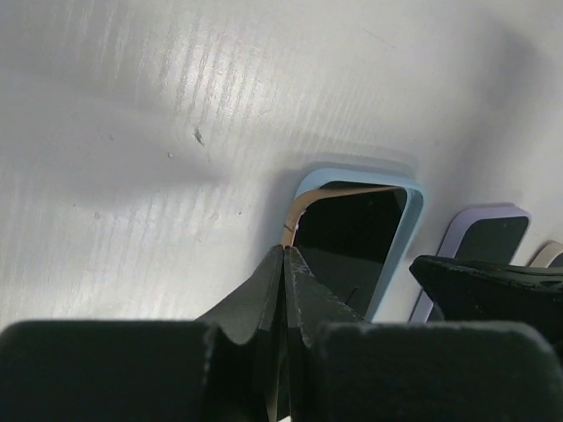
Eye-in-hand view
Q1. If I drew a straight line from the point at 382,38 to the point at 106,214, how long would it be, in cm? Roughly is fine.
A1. Somewhere around 14 cm.

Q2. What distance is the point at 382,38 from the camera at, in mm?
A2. Somewhere near 170 mm.

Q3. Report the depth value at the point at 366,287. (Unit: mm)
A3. Around 229 mm.

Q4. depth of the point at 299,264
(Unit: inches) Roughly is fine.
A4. Depth: 5 in.

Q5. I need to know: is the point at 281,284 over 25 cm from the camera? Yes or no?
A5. No

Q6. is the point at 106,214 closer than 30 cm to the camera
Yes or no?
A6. Yes

